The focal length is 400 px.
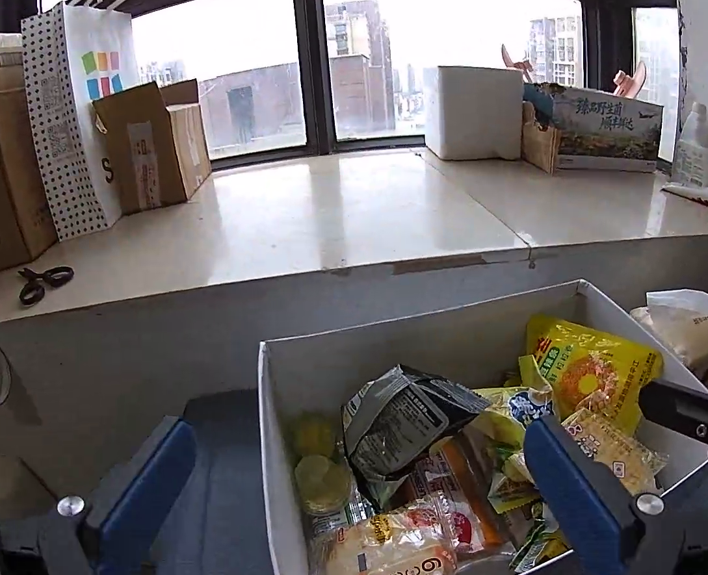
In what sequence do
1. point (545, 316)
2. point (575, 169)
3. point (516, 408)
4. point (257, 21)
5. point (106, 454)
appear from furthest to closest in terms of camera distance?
point (257, 21) → point (575, 169) → point (106, 454) → point (545, 316) → point (516, 408)

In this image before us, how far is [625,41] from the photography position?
681 millimetres

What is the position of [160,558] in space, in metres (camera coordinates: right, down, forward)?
(-0.159, 0.217, 0.241)

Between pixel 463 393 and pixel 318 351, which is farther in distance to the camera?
pixel 318 351

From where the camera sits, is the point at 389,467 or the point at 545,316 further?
the point at 545,316

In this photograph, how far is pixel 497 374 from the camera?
340 millimetres

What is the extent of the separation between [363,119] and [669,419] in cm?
85.4

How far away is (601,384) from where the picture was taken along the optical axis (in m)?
0.26

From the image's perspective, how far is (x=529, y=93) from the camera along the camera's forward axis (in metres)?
0.63

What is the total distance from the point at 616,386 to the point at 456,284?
180 mm

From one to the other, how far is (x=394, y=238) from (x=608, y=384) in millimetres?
248

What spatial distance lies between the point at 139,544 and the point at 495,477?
0.790 ft

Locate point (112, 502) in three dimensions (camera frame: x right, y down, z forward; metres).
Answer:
(-0.054, 0.047, 0.067)

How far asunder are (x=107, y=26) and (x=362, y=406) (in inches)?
30.85

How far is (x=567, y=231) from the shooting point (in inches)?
15.74

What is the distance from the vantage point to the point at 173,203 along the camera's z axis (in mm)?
615

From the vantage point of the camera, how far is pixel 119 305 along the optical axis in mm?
346

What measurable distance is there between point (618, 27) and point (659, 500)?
43.40 inches

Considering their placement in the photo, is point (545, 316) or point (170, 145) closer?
point (545, 316)

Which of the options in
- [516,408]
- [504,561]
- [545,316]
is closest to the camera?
[504,561]

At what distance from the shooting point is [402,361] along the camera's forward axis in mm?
315

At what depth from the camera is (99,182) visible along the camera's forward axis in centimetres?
53.7

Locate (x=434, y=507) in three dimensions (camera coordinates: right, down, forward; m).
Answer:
(0.050, 0.137, 0.220)
